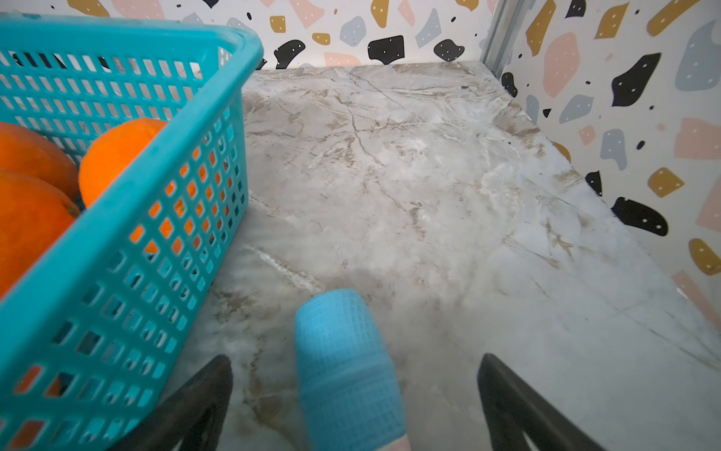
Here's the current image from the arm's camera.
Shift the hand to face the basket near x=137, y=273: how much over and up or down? left 8.4 cm, up 2.9 cm
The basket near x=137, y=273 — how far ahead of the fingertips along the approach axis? 1.5 cm
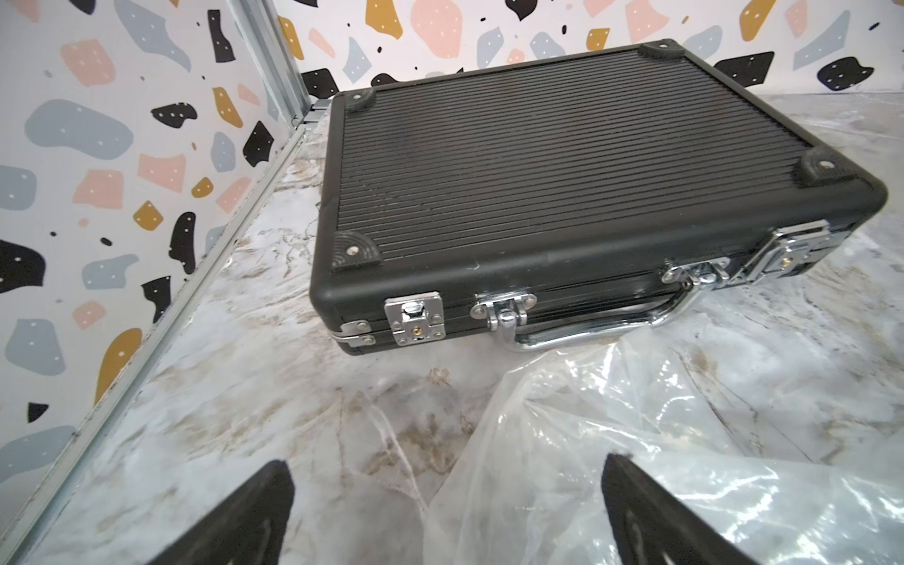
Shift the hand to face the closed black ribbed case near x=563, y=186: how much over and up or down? right 6.4 cm, up 5.9 cm
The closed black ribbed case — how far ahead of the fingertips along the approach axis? 11.7 cm
